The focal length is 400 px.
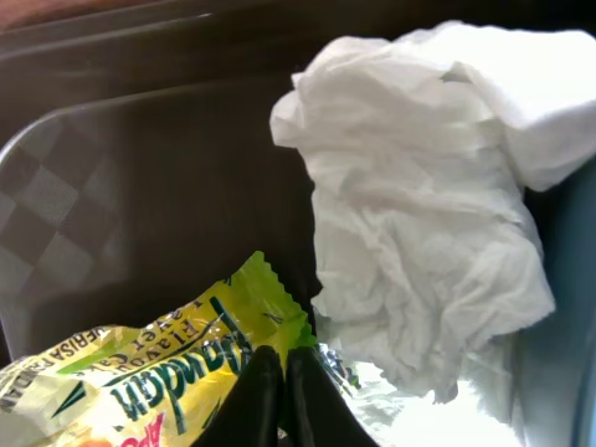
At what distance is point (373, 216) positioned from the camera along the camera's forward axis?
7.3 centimetres

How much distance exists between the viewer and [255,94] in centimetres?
9.8

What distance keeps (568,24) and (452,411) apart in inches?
3.63

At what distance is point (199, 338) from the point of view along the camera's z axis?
0.296 feet

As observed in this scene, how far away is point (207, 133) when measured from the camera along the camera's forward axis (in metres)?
0.099

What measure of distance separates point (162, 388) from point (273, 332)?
27 mm

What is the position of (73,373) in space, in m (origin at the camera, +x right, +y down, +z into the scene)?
(-0.047, 0.032, 0.082)

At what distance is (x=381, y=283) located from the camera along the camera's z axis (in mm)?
74

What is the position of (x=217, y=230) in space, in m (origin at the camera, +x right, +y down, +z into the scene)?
(-0.021, 0.002, 0.103)

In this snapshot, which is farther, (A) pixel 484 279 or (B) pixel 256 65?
(B) pixel 256 65

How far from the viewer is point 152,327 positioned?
9.1cm

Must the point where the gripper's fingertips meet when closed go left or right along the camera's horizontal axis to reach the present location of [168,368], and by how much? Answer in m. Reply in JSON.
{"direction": "left", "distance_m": 0.023}

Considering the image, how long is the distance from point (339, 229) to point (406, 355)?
26mm

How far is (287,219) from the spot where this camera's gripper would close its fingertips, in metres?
0.036

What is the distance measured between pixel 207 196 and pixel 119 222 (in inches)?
0.96

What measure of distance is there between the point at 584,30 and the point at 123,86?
10.9cm

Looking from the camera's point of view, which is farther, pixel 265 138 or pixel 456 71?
pixel 265 138

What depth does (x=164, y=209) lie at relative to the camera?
10.2 centimetres

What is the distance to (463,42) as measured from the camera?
65 millimetres

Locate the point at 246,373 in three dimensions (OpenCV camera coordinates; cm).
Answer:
(-1.0, 2.9, 7.6)

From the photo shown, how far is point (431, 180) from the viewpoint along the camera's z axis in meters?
0.070

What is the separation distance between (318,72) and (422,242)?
0.112 ft

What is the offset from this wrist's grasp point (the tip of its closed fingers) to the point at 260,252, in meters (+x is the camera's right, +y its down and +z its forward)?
(-0.004, -0.027, 0.007)

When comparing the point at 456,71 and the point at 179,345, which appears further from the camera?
the point at 179,345
